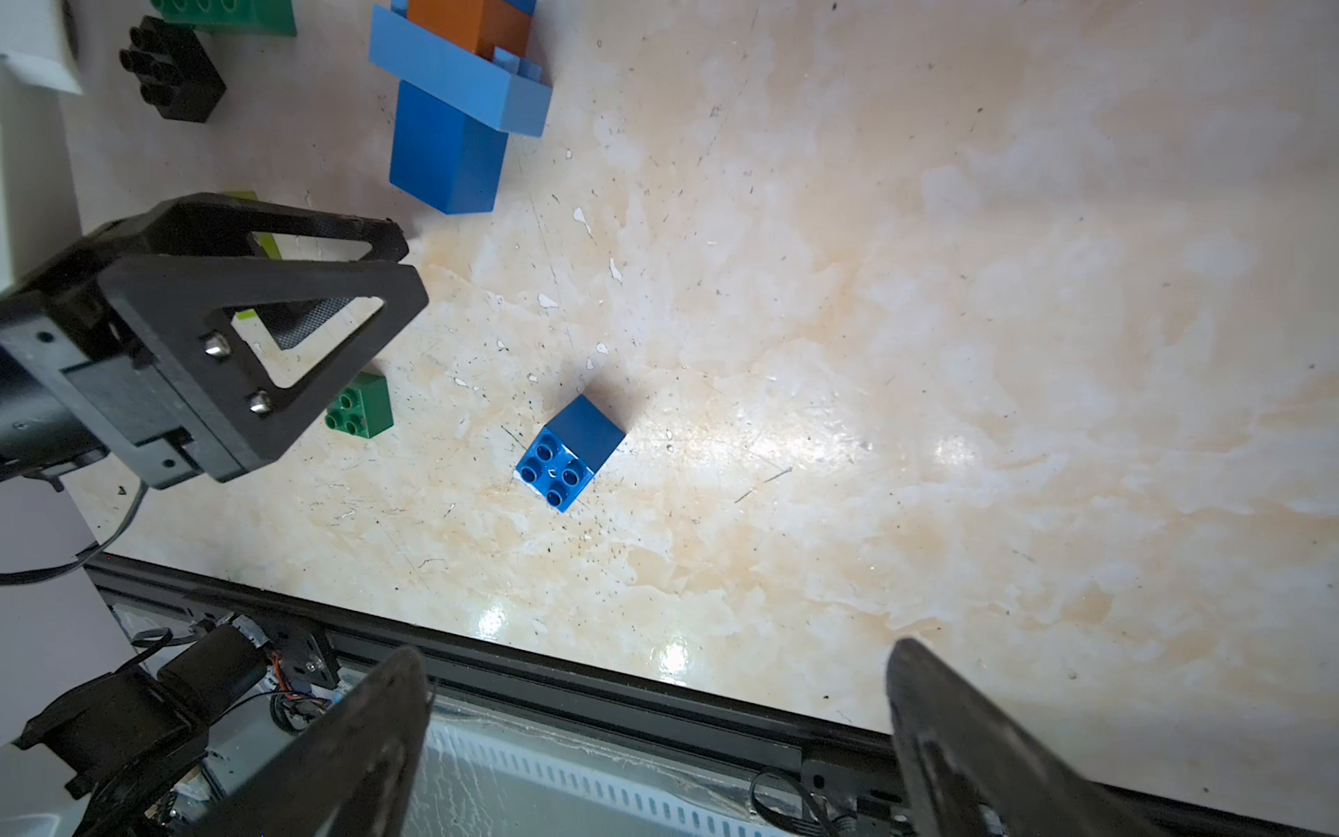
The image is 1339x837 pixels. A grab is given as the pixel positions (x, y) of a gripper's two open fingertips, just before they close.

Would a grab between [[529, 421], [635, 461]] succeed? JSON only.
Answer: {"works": true}

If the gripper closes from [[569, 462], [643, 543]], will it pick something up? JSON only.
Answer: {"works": false, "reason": "finger_hits_object"}

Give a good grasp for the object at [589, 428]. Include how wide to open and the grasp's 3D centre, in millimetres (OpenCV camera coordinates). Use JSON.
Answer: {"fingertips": [[541, 407], [619, 481]], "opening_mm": 53, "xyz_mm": [-39, 20, 244]}

